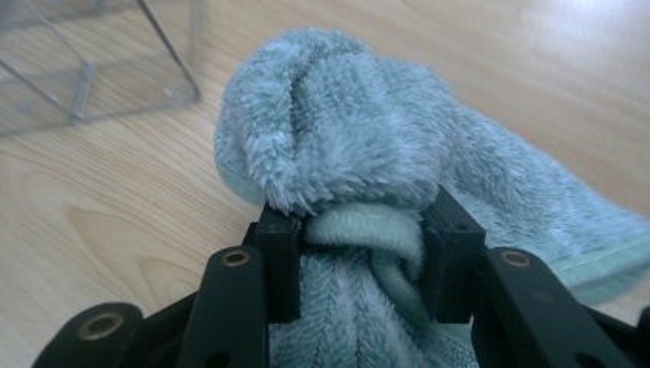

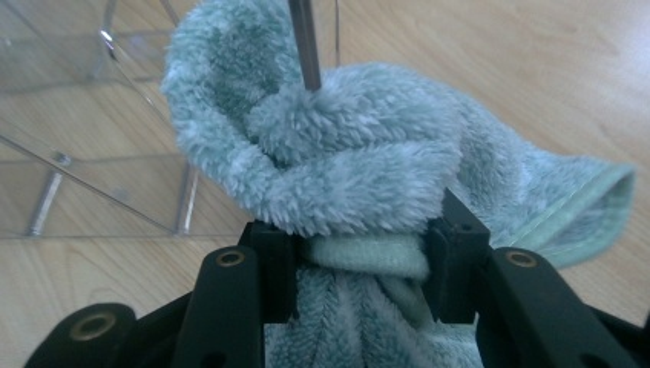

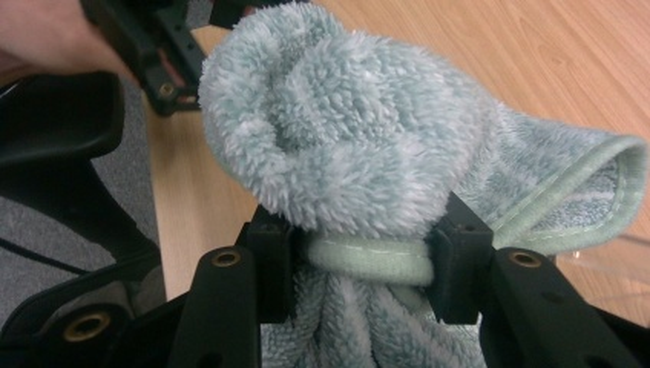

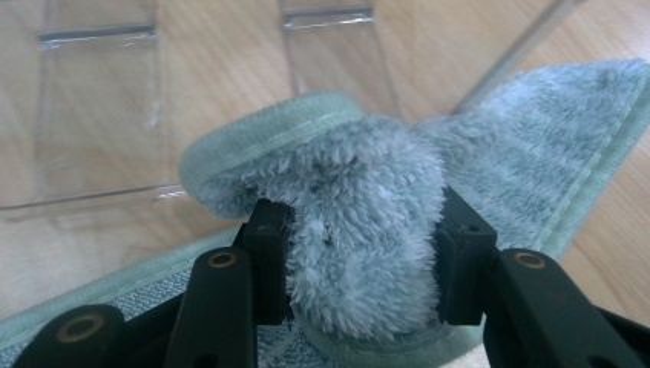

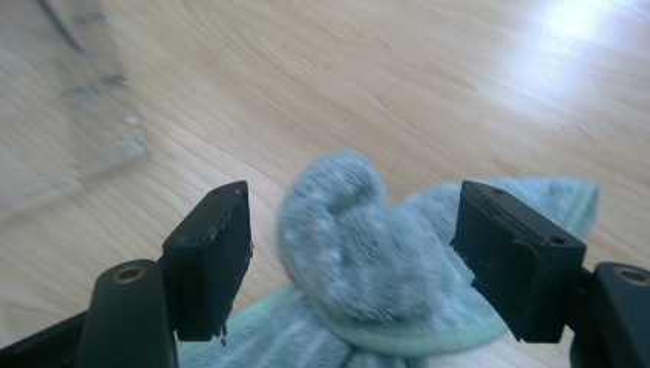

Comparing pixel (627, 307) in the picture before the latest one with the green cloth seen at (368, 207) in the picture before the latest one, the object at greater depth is pixel (627, 307) in the picture before the latest one.
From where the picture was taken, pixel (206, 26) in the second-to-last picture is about 15.1 cm away.
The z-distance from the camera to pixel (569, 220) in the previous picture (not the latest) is 10.5 cm.
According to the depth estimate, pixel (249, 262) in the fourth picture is 6.8 cm from the camera.
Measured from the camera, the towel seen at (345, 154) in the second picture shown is 8.9 cm away.
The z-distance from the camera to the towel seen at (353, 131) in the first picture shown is 8.8 cm.
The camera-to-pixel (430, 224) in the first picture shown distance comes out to 8.1 cm.
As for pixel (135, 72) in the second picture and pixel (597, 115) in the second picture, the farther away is pixel (135, 72) in the second picture.
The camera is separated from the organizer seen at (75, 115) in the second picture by 20.4 cm.
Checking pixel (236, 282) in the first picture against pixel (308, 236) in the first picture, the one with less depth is pixel (236, 282) in the first picture.
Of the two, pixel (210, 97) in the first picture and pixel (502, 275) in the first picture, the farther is pixel (210, 97) in the first picture.
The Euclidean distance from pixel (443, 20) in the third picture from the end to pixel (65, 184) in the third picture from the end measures 40.8 cm.
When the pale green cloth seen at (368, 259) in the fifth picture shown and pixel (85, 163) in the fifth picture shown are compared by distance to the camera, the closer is the pale green cloth seen at (368, 259) in the fifth picture shown.
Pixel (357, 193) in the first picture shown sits 8.2 cm from the camera.
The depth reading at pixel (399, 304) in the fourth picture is 7.8 cm.
